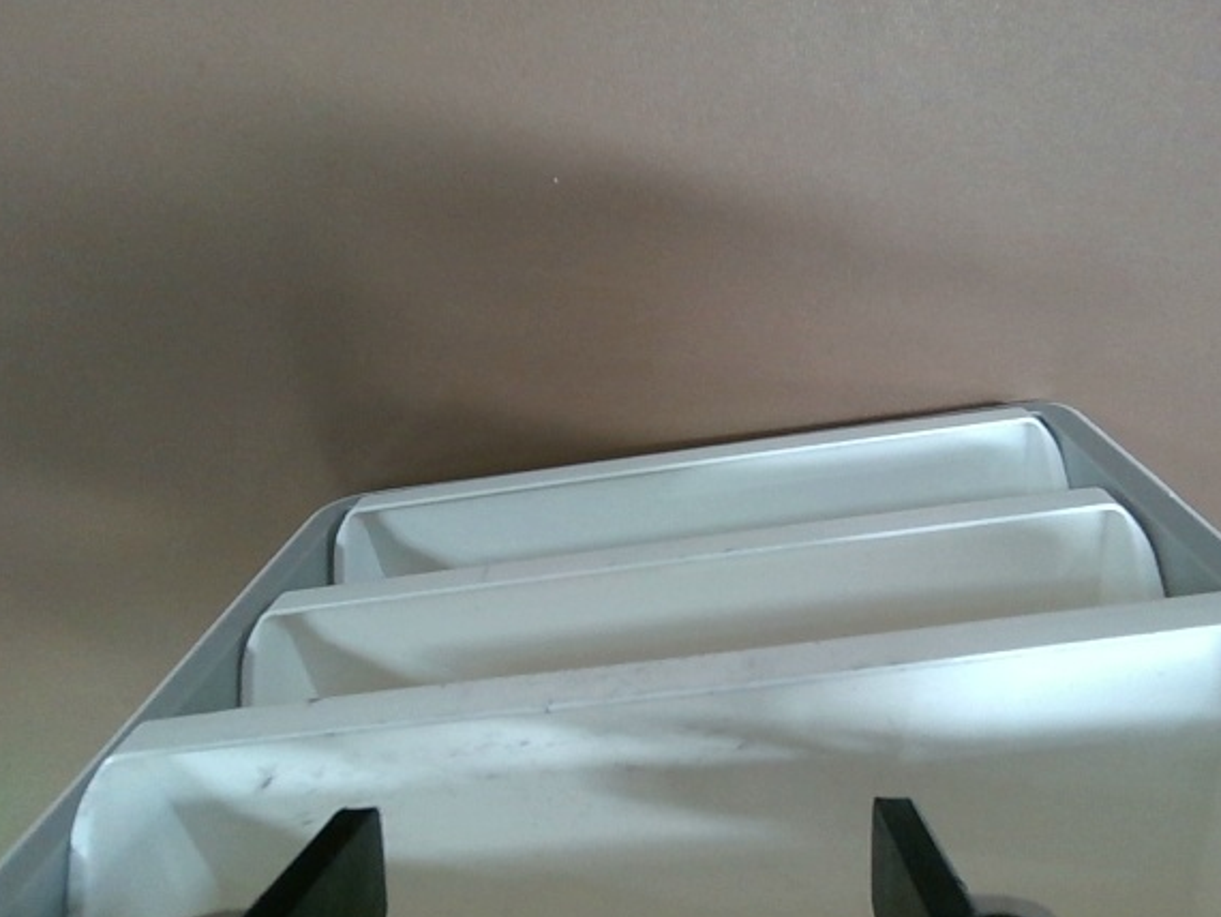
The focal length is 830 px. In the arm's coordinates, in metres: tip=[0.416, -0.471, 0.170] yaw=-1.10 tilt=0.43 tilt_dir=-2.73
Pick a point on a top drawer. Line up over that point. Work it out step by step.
Top drawer: at (682, 723)
Going straight down, the gripper lands at: (639, 750)
Gap right in the image ≈ 0.009 m
Gap up in the image ≈ 0.008 m
Image right, in the arm's axes = (cos(yaw), sin(yaw)) = (cos(-1.10), sin(-1.10)) = (0.454, -0.891)
Image up, in the arm's axes = (-sin(yaw), cos(yaw)) = (0.891, 0.454)
Move = gap right × image right + gap up × image up = 0.009 × (0.454, -0.891) + 0.008 × (0.891, 0.454) = (0.011, -0.004) m
Target = tip + move = (0.416, -0.471) + (0.011, -0.004) = (0.427, -0.475) m
Distance to move = √(0.011² + (-0.004)²) = 0.012 m
Lined up before the move (within 0.02 m)? 0.012 < 0.02, so yes
